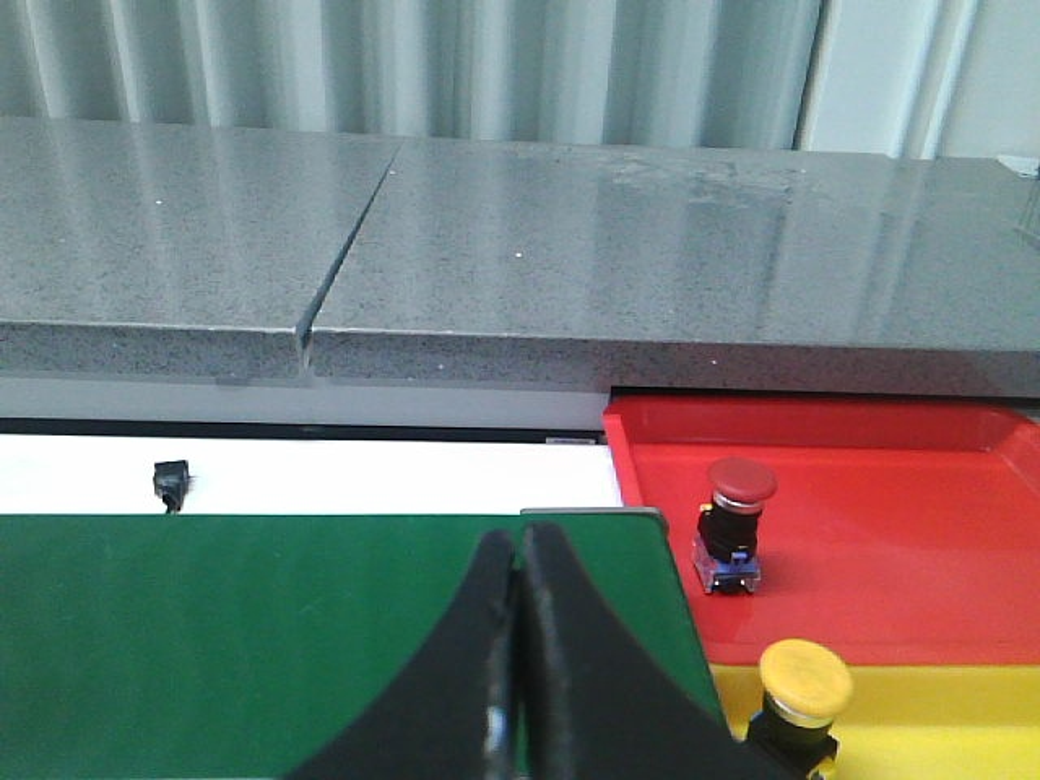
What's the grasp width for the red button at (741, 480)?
The red button at (741, 480): about 3.6 cm.
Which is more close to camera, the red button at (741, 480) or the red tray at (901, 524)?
The nearer one is the red button.
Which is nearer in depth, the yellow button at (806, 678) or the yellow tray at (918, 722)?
The yellow button is nearer the lens.
